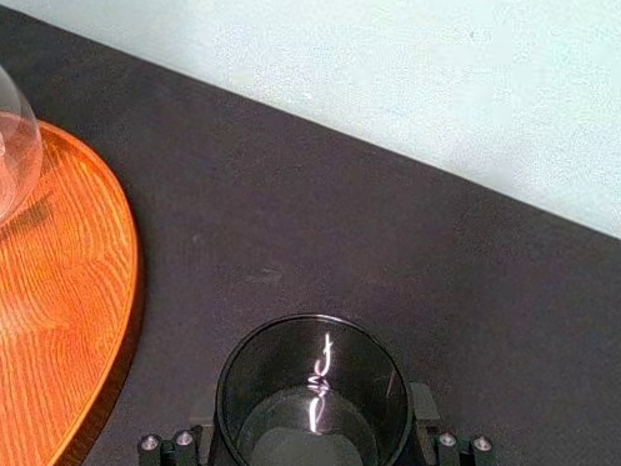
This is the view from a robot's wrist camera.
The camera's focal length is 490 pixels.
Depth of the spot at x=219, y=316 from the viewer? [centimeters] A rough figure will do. 25 cm
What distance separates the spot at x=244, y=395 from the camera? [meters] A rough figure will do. 0.19 m
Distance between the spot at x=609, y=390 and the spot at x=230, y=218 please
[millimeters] 214 mm
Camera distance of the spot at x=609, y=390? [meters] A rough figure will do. 0.23 m
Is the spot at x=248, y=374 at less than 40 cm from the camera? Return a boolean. true
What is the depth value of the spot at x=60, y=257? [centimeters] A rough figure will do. 27 cm
